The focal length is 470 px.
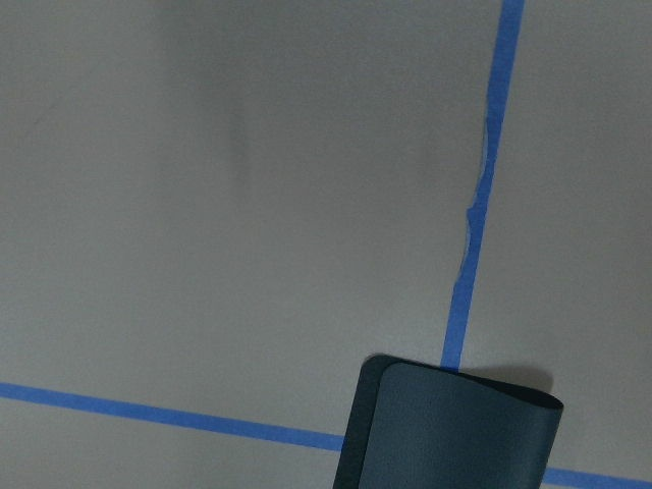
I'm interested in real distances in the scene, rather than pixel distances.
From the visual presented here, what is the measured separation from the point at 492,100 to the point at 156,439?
27.0cm

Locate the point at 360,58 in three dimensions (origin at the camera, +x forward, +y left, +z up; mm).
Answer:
(231, -17, 91)

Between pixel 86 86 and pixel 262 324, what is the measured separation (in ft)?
0.521

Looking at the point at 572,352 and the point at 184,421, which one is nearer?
the point at 572,352

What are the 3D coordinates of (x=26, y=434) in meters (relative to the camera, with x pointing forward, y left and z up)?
(0.296, 0.189, -0.121)

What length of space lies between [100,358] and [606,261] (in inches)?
11.24

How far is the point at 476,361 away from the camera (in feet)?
0.833

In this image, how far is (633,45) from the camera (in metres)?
0.218

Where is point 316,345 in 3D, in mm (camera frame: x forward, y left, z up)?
(263, 6, -58)

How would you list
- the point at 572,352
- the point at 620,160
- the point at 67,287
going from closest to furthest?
the point at 620,160 < the point at 572,352 < the point at 67,287

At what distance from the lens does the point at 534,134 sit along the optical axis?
0.753 ft

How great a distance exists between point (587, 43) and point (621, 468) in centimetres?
22.4

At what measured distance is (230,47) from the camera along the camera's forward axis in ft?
0.777

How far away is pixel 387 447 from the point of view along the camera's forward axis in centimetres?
26.0

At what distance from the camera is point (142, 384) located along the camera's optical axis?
11.02 inches

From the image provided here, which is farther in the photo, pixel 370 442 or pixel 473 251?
pixel 370 442

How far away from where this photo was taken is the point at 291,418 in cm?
27.3

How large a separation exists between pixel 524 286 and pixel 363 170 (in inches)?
4.05

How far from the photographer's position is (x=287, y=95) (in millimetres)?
238

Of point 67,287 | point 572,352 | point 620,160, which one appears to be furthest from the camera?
point 67,287

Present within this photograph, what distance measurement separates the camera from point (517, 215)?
23.7 centimetres

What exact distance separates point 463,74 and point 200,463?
0.868ft

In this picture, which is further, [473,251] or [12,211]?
[12,211]
